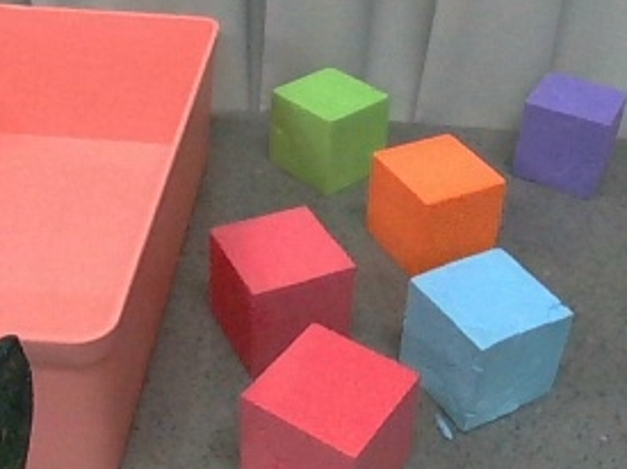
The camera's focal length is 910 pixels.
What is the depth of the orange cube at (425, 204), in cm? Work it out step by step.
Actual span: about 9.0 cm
Edges: (368, 219), (505, 185)
Span in the image = sqrt((505 - 368)^2 + (219 - 185)^2) = 141 px
Depth = focal length * actual span / span in the image = 910 * 9.0 / 141 = 58.1 cm
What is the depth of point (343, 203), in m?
0.63
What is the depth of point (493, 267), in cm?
48.2
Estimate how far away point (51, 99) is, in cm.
66.6
